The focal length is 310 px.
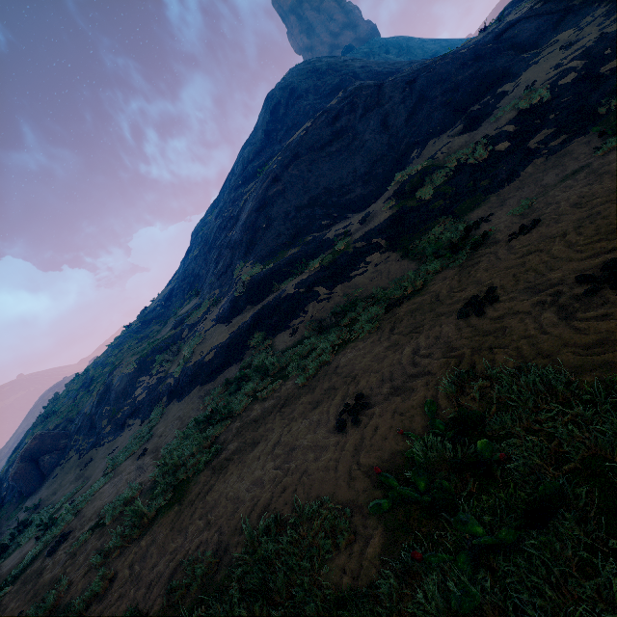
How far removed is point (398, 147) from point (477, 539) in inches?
792

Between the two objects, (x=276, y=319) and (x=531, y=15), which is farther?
(x=531, y=15)

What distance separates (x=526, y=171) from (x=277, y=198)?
14.5 m

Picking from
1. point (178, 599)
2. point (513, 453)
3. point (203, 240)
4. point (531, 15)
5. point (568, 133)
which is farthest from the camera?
point (203, 240)

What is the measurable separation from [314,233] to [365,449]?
14591mm

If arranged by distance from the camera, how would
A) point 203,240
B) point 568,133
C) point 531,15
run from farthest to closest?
point 203,240 → point 531,15 → point 568,133

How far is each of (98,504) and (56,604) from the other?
4529 mm

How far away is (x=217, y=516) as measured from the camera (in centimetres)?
438

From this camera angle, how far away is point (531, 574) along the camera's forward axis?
1634 mm

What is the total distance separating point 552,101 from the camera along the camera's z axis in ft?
35.1

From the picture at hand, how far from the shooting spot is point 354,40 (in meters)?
72.6

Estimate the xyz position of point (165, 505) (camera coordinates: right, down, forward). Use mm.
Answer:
(-2741, 3774, 5906)

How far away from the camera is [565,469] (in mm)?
2066

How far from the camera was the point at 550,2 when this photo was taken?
602 inches

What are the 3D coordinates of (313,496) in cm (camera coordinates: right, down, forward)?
(6, 211, 346)

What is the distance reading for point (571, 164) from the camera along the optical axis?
8344mm

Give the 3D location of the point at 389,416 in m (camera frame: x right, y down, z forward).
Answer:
(1.01, 1.35, 3.83)

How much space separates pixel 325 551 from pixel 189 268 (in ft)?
112

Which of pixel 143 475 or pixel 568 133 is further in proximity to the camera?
pixel 568 133

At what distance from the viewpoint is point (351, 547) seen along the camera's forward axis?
2613mm

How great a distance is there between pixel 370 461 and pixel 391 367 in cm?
184

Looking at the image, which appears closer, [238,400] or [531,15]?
[238,400]

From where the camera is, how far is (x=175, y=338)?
20.8 meters
